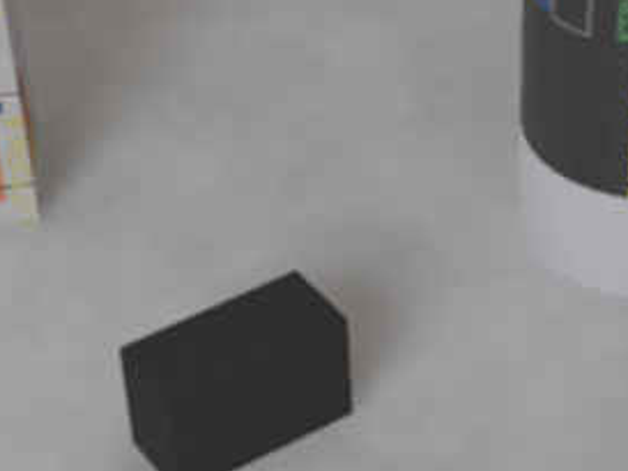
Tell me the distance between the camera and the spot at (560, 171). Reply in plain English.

Roughly 26.5 inches.

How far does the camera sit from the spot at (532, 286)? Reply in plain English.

27.3 inches from the camera.

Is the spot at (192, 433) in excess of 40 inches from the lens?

No

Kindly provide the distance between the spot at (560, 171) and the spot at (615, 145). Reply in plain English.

Around 1.0 inches.

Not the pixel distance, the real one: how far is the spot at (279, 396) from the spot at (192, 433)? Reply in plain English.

Straight line: 1.2 inches.

